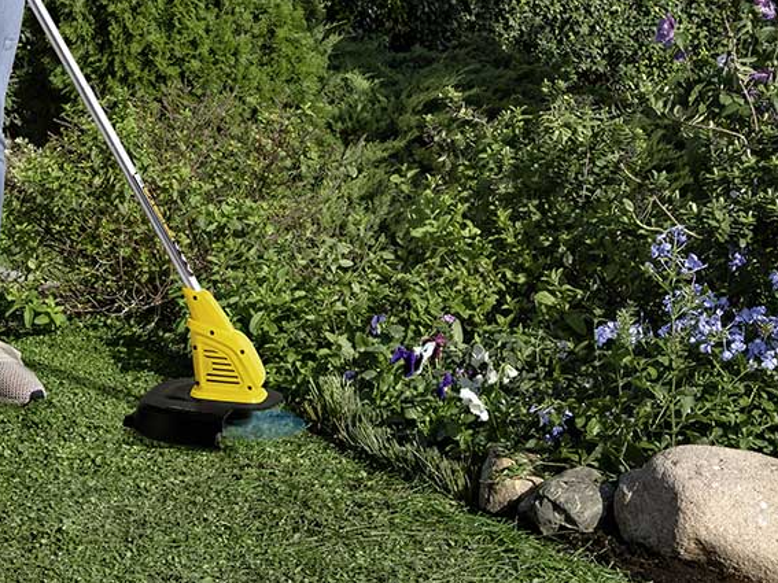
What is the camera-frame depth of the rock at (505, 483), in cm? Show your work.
Opposite edges: (477, 481), (542, 481)
Real size across the view ≈ 14.5 cm
Size in pixels = 542 - 477 = 65 px
Focal length ≈ 1430 px
Depth = focal length · real size / size in pixels = 1430 · 14.5 / 65 = 319.0 cm
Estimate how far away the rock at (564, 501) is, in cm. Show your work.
Opposite edges: (520, 503), (609, 503)
Real size across the view ≈ 19.0 cm
Size in pixels = 609 - 520 = 89 px
Depth = focal length · real size / size in pixels = 1430 · 19.0 / 89 = 305.3 cm
